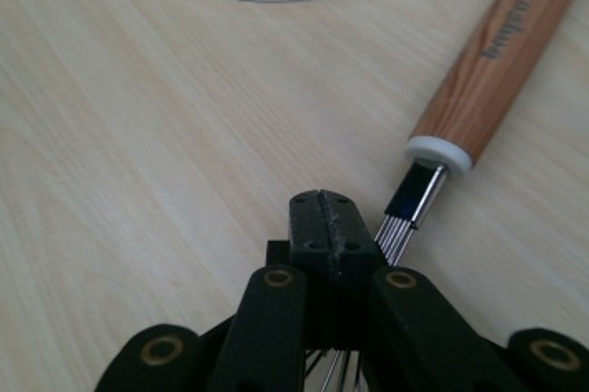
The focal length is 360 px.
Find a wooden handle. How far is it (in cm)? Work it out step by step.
Pixel: (494, 68)
Edges: (464, 47), (522, 82)
Size in the image = √((522 − 464)² + (82 − 47)²) = 68 px
Actual size ≈ 2.2 cm
Depth = focal length × actual size ÷ size in the image = 360 × 2.2 ÷ 68 = 11.6 cm
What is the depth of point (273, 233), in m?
0.12
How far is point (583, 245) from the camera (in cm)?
11.0
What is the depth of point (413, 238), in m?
0.12
